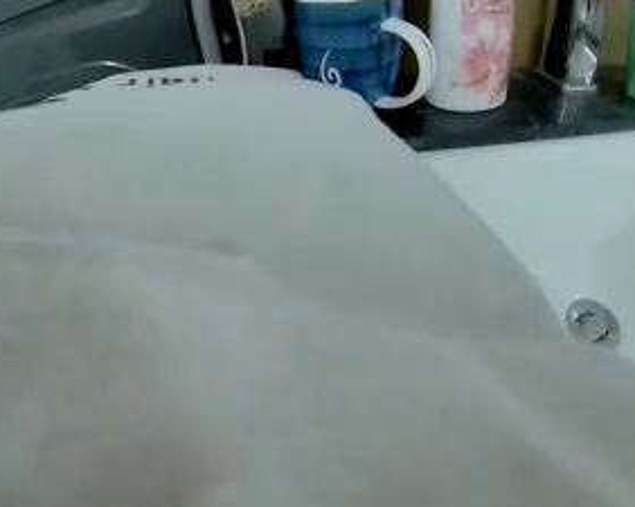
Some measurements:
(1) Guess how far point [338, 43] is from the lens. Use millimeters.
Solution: about 203 millimeters
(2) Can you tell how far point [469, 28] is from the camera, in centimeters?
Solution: about 21.9 centimeters
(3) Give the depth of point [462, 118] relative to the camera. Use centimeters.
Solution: about 26.7 centimeters
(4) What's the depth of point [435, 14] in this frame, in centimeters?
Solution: about 22.3 centimeters
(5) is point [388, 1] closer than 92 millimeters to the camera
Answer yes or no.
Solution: no
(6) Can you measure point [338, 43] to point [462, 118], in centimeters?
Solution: about 12.1 centimeters
